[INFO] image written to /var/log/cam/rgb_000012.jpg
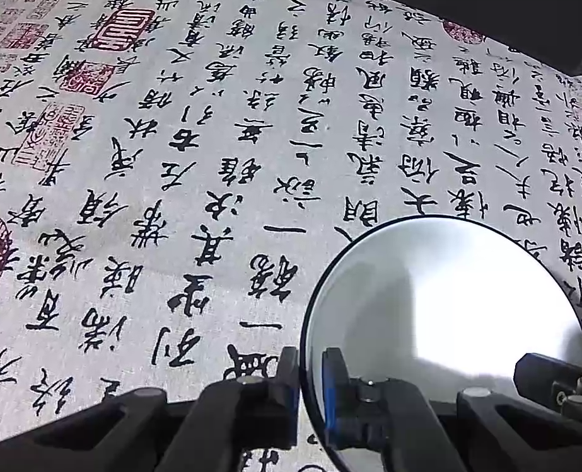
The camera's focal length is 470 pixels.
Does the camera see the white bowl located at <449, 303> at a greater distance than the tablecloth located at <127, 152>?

no

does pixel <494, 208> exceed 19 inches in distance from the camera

no

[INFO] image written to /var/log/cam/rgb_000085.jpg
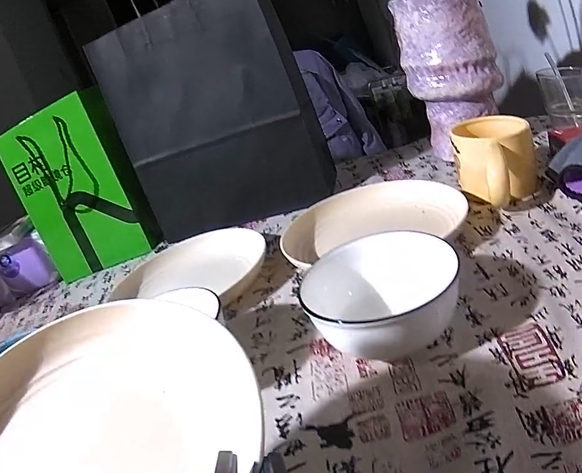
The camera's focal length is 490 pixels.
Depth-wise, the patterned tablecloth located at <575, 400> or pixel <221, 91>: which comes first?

the patterned tablecloth located at <575, 400>

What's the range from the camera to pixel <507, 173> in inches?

It's 18.1 inches away.

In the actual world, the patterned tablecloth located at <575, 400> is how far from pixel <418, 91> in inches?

Around 19.5 inches.

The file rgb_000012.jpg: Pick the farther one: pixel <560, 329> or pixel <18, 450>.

Pixel <560, 329>, it's more distant.

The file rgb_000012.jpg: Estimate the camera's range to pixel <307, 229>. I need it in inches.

That's 9.6 inches.

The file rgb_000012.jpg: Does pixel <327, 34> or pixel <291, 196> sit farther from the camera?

I'd go with pixel <327, 34>.

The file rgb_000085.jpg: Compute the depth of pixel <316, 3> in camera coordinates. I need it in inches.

It's 118.5 inches away.

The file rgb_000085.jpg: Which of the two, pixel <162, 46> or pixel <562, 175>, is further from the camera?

That's pixel <162, 46>.

